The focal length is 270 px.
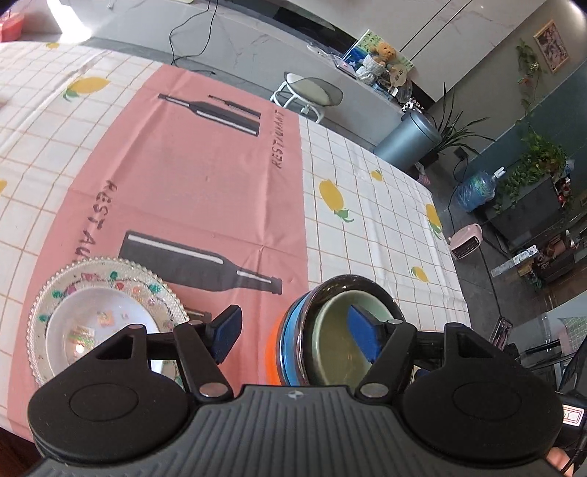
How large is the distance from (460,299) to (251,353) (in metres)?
0.469

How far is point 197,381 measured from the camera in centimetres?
6.2

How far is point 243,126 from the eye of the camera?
39.0 centimetres

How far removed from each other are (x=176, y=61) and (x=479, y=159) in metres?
2.339

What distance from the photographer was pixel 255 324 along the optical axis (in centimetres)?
25.4

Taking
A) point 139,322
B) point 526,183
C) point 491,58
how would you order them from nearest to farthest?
point 139,322 → point 491,58 → point 526,183

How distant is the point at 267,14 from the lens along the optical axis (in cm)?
108.1

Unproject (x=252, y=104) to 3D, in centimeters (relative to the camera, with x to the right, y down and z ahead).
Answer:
(-7.2, -24.4, 43.5)

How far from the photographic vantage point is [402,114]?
140.4 cm

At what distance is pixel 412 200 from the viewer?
581 millimetres

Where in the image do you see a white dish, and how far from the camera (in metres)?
[92, 327], 0.160 metres

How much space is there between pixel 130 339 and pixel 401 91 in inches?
70.79

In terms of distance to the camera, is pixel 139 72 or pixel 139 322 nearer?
pixel 139 322

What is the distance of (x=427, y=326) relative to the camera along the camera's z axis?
39.6 centimetres

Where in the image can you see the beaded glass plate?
[121, 275]

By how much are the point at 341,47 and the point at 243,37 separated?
60.9cm

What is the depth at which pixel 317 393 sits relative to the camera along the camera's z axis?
0.192 ft

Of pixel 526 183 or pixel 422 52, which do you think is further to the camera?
pixel 526 183

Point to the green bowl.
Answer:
[338,330]

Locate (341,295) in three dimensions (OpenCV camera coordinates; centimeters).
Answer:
(3.5, 3.8, 20.0)
